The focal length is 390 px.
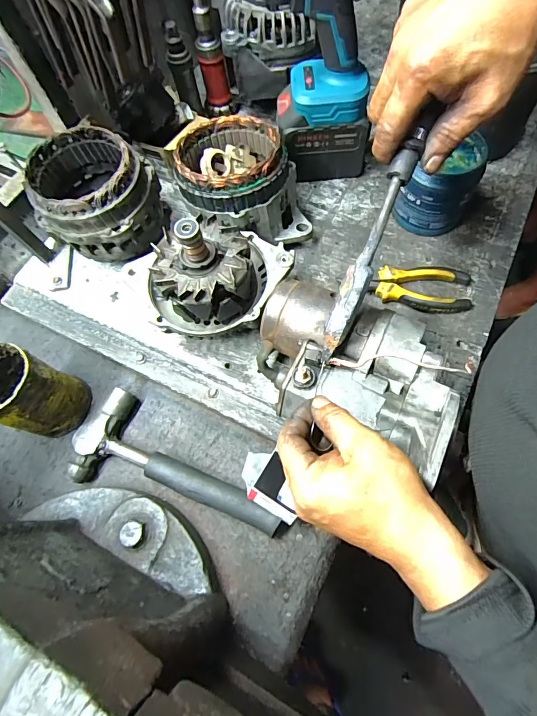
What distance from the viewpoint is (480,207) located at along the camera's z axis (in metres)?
0.50

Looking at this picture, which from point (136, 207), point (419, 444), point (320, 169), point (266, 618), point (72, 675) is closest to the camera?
point (72, 675)

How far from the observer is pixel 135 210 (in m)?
0.45

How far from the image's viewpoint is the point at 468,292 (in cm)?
45.7

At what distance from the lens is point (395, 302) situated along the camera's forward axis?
459 mm

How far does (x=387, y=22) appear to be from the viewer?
652 millimetres

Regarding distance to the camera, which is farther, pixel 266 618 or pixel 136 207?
pixel 136 207

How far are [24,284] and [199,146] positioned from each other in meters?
0.29

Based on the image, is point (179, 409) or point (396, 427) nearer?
point (396, 427)

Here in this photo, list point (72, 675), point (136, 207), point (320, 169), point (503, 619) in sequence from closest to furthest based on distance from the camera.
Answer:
point (72, 675), point (503, 619), point (136, 207), point (320, 169)

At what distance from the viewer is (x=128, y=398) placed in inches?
18.54

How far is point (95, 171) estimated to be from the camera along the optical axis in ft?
1.64

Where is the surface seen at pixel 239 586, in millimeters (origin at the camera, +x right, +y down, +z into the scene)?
(-26, 225, 402)

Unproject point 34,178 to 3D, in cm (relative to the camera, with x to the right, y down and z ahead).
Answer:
(-25.9, -20.2, 44.0)

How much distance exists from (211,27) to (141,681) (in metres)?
0.66

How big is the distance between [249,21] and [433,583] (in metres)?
0.60

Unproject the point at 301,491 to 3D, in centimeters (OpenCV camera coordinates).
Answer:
(2.3, 8.9, 26.8)

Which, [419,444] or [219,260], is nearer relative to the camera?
[419,444]

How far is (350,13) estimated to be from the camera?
371mm

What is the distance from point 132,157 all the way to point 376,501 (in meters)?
0.43

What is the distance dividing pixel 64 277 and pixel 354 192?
0.41 metres

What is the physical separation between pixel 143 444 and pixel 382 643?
1003 millimetres

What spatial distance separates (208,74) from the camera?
0.54 metres
